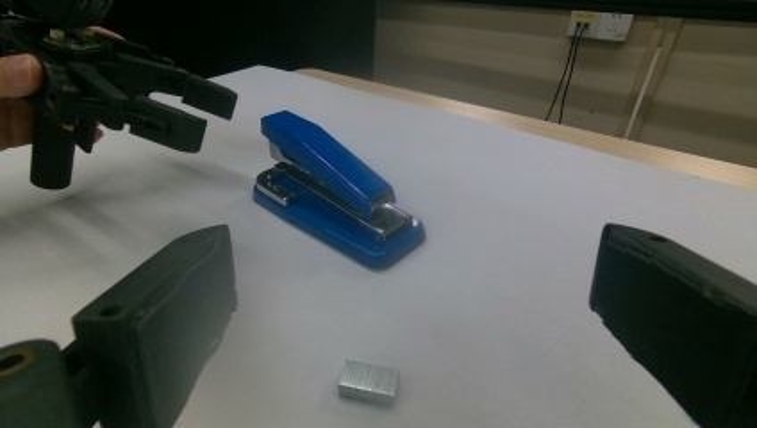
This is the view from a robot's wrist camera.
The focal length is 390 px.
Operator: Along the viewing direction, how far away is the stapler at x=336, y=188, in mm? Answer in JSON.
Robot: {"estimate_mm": 241}
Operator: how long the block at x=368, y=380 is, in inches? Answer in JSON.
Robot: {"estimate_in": 1}
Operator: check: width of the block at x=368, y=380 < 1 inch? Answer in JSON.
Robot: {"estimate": true}
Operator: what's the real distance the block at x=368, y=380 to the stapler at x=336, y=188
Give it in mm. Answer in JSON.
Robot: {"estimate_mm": 119}
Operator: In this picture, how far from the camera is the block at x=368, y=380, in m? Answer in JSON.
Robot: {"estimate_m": 0.16}
